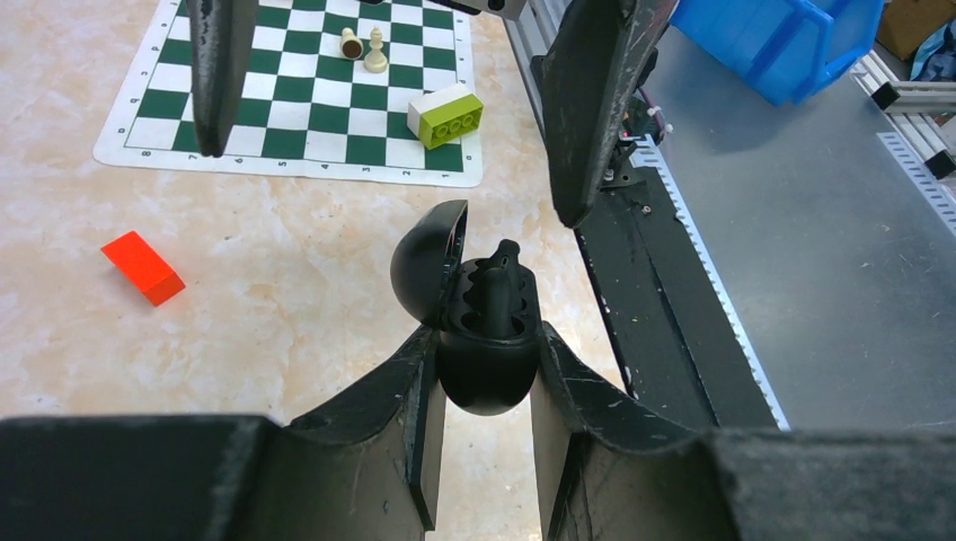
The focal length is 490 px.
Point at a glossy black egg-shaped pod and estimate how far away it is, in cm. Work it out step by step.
Position in the image: (426, 258)
Opposite edges: (397, 246), (457, 267)
Span in pixels = √((457 − 397)² + (267 − 246)²) = 64 px
Real span ≈ 1.7 cm
Depth = focal length × real span ÷ span in pixels = 490 × 1.7 ÷ 64 = 13.0 cm
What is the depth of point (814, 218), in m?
0.535
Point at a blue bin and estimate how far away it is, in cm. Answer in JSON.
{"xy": [788, 42], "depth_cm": 56.6}
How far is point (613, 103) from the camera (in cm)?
13.0
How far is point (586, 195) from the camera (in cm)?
13.4
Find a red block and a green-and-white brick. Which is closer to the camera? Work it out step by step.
Red block: pixel (131, 254), depth ≈ 34.6 cm
Green-and-white brick: pixel (446, 109), depth ≈ 46.9 cm
Depths: 34.6 < 46.9
Answer: red block
